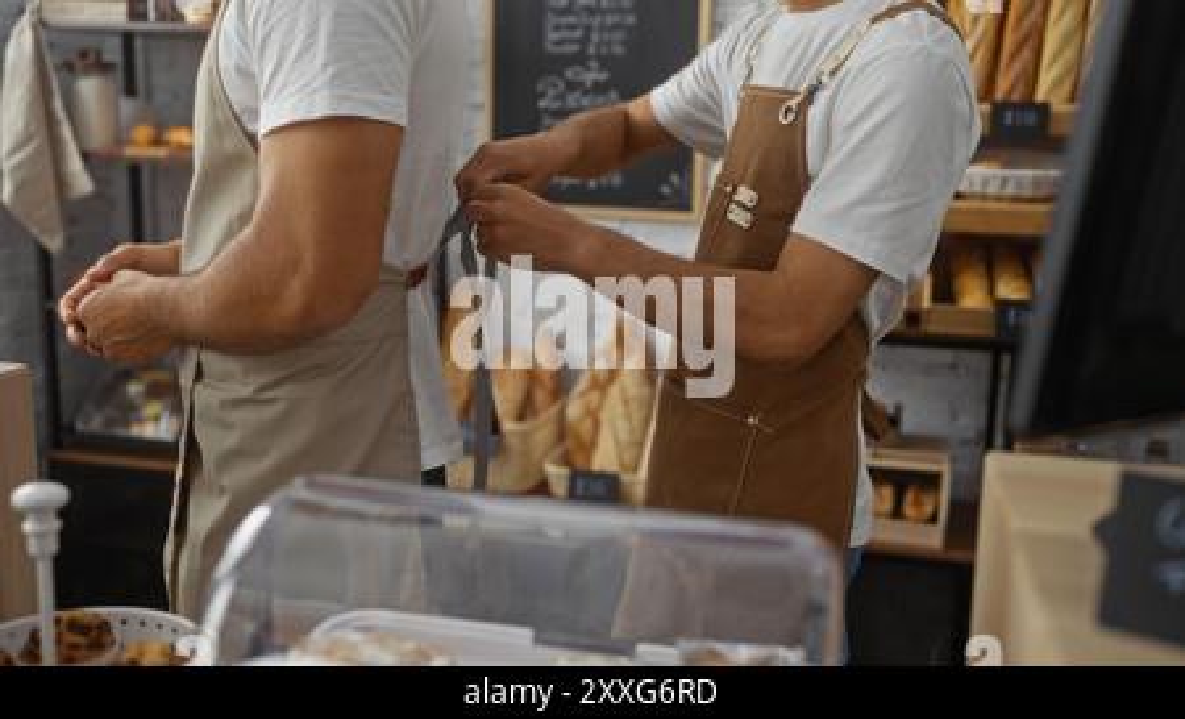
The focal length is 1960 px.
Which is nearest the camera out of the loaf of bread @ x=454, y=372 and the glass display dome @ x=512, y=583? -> The glass display dome.
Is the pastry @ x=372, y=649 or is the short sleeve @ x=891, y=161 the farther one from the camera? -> The short sleeve.
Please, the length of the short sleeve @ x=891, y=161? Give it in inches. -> Around 8.1 in.
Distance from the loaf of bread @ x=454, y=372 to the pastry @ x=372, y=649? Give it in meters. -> Around 2.104 m.
